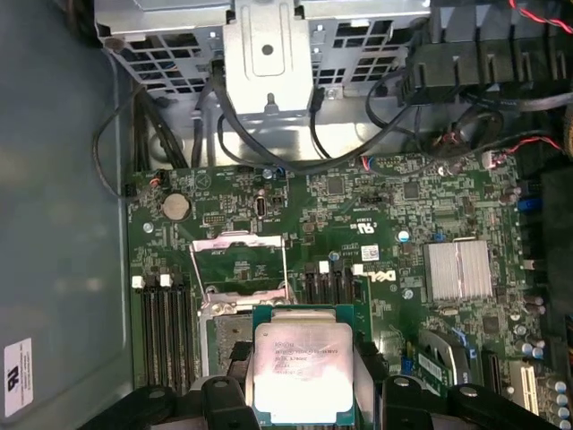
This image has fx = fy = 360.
Say the depth of the cpu cover at (239,262). Round it.
around 27 centimeters

How far is pixel (501,240) from me, looking through this camera? Round it.
around 27 centimeters

does pixel (16,210) exceed 40 centimeters in distance from the camera
True or false?
false

State how much farther from the camera pixel (225,331) is than pixel (452,28). Round it.
around 6 centimeters

Estimate how far from the lens pixel (433,213) is. Round it.
around 27 centimeters

the depth at pixel (212,310)? Round it.
around 26 centimeters

What is the distance between the camera and pixel (534,218)? Round it.
around 26 centimeters

